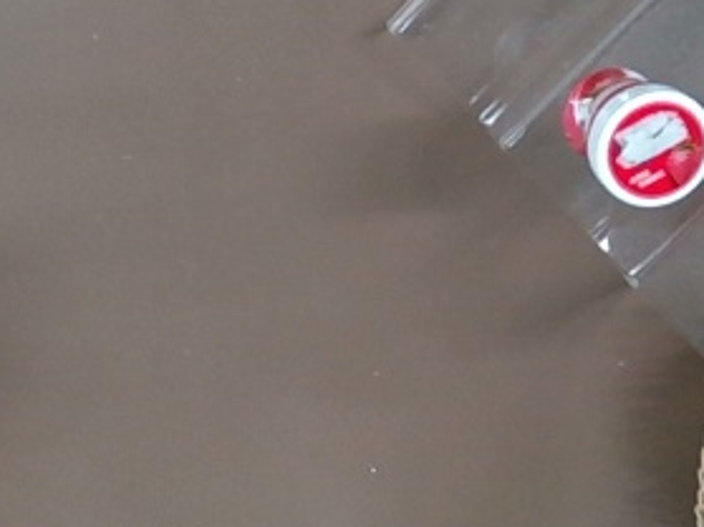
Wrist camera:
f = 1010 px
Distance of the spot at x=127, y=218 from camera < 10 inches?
no

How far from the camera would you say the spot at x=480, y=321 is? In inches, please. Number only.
26

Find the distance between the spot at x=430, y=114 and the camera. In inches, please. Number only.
24

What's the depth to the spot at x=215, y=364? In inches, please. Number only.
26

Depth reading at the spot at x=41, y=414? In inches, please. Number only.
27

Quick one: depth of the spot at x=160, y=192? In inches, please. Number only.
25

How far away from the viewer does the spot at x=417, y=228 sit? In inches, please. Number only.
25

